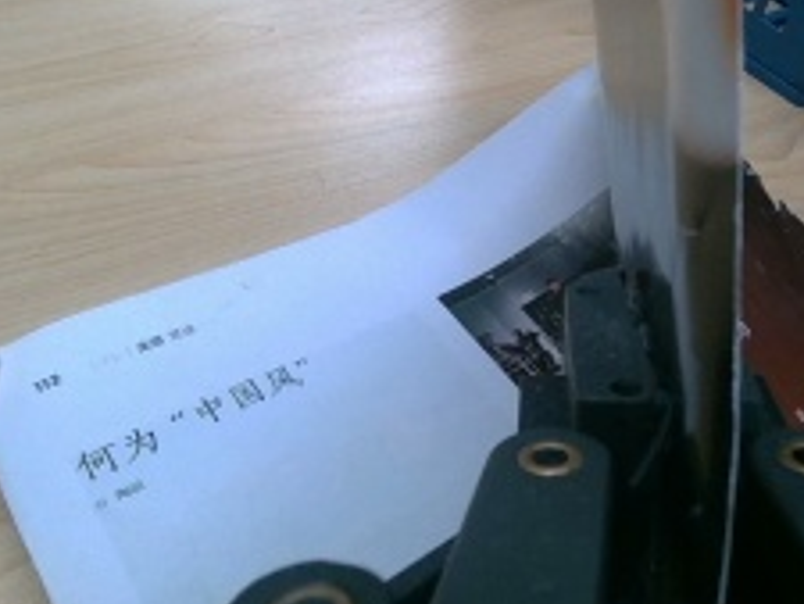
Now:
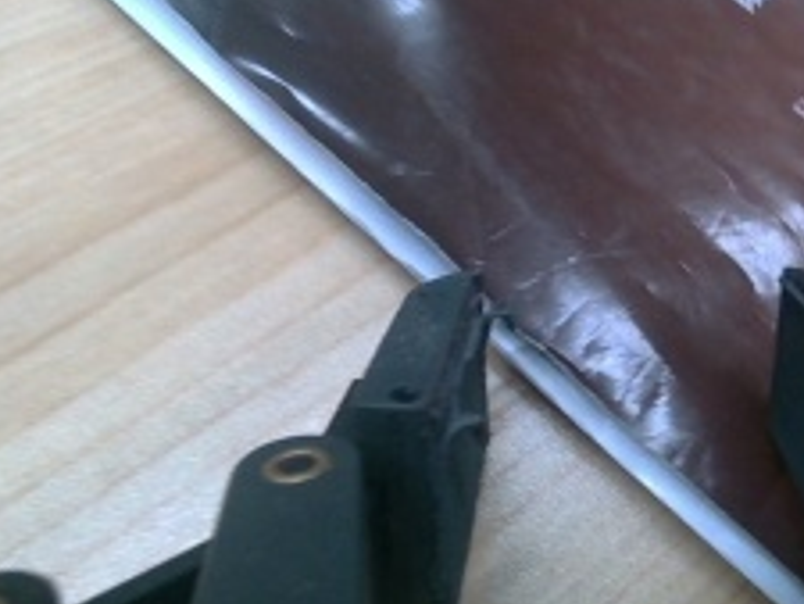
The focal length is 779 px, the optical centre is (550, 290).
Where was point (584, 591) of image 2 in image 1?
out of view
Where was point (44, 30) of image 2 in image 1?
[71, 321]
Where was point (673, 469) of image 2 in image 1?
out of view
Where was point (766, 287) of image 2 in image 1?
hidden
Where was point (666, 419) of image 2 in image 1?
hidden
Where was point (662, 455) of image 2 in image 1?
out of view
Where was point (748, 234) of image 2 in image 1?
hidden
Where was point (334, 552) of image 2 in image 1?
on the gripper
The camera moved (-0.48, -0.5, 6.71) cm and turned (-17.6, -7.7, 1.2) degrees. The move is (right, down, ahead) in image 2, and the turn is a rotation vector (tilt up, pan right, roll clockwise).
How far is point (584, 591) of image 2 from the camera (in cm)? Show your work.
Match in image 1: out of view, so can't triangulate
Depth ≈ 10.8 cm
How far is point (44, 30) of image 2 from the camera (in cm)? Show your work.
Match in image 1: (71, 321)
Lens distortion: small
Without the rotation = (71, 321) rotated by (17.6, 7.7, -1.2) degrees = (191, 91)
Disparity in x = 191 − 44 = 147 px
Pixels from centre = 191 − 550 = -359 px
Depth = (focal length × move right − pixels from centre × move ahead) / disparity = (779 × (-0.48) − (-359) × 6.71) / 147 = (-373.92 − (-2408.89)) / 147 = 2034.97 / 147 = 13.8 cm
